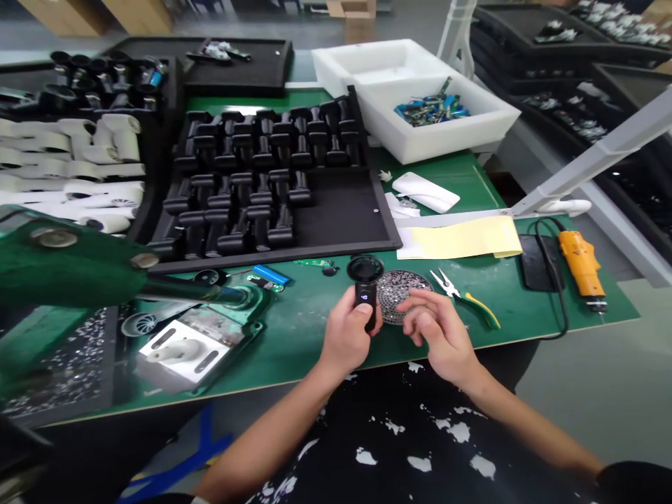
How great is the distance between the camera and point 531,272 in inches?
13.89

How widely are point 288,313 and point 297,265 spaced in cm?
11.1

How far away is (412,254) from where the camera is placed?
1.305 feet

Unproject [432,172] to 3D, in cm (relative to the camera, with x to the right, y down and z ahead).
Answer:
(26.1, -28.7, 55.5)

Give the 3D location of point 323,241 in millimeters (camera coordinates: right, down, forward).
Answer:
(-21, -26, 416)

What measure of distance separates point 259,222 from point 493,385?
1.565 ft

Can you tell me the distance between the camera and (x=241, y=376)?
36.4cm

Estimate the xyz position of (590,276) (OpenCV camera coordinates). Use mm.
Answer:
(466, 60, 314)

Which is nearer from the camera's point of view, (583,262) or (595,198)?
(583,262)

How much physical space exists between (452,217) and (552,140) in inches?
16.84

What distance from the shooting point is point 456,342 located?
0.224 m

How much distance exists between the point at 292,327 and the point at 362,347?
0.176 m

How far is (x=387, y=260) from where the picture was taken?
410mm

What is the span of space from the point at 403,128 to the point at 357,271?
1.439 ft

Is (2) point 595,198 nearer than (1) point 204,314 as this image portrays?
No

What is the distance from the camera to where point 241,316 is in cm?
37.0

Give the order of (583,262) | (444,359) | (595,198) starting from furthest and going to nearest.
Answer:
(595,198), (583,262), (444,359)

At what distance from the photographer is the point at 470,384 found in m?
0.223

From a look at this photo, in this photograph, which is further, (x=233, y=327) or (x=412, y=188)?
(x=412, y=188)

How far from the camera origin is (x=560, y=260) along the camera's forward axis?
13.93 inches

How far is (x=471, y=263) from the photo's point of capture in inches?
14.98

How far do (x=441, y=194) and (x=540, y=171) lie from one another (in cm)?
39.1

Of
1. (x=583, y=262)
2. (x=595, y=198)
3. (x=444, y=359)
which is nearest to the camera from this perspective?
(x=444, y=359)
